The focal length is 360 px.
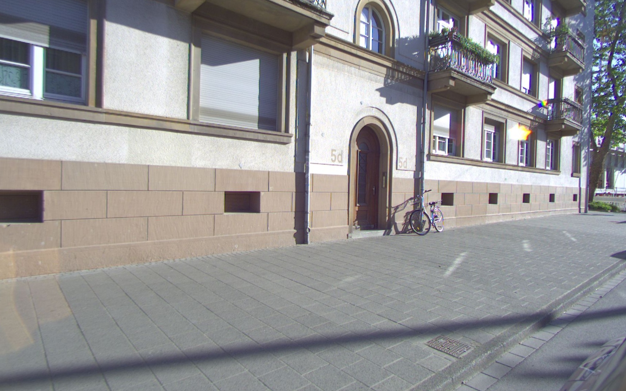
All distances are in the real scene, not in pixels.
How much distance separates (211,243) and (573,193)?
2265cm

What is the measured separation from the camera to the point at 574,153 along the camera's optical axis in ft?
70.6

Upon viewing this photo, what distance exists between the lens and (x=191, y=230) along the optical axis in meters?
6.41

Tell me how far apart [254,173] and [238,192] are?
0.52m

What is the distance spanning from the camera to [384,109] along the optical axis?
9.91 m

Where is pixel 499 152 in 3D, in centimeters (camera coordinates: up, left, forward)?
(174, -781, 1548)

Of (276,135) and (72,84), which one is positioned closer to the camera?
(72,84)

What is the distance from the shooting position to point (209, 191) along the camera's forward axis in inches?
260

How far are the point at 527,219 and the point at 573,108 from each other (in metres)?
7.02

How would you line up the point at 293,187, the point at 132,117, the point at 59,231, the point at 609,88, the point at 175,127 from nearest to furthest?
the point at 59,231
the point at 132,117
the point at 175,127
the point at 293,187
the point at 609,88

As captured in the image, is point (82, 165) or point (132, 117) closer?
point (82, 165)

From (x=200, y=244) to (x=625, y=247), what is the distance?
34.1 ft

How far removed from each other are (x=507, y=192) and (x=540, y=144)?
4359 mm

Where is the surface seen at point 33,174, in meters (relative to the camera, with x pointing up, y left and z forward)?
(0.28, 3.85, 4.85)

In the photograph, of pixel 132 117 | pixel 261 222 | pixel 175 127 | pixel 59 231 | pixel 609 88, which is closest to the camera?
pixel 59 231

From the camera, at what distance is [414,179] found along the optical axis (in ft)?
36.0

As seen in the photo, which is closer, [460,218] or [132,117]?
[132,117]

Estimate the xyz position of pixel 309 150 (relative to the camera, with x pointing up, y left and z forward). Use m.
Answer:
(0.97, 0.09, 8.04)

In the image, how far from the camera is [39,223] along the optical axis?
4.93 m

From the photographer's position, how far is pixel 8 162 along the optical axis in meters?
4.67

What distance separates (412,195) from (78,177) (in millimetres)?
8587

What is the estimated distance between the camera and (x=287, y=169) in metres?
7.84

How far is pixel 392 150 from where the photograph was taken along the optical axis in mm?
10217
